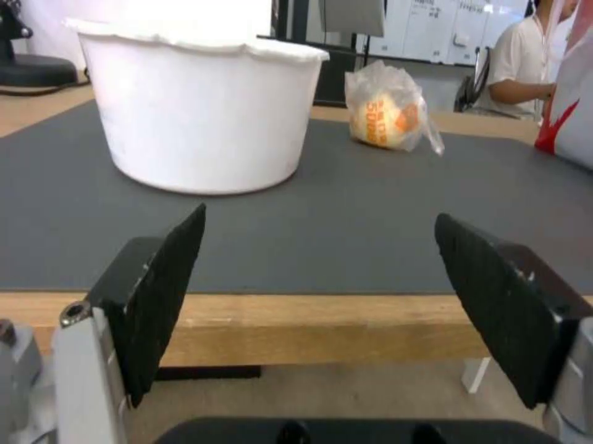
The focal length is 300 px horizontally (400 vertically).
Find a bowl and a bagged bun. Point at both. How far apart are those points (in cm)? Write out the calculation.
Bowl: at (198, 111), depth ≈ 22.8 cm
Bagged bun: at (386, 111), depth ≈ 40.6 cm
Offset in the image plane ≈ 20.2 cm
Depth offset = 40.6 - 22.8 = 17.8 cm
Distance = √(offset in the image plane² + depth offset²) = √(20.2² + 17.8²) = 26.9 cm
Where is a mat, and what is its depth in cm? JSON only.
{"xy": [345, 227], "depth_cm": 25.0}
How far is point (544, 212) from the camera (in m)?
0.326
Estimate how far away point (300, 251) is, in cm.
21.5
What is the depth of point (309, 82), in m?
0.275
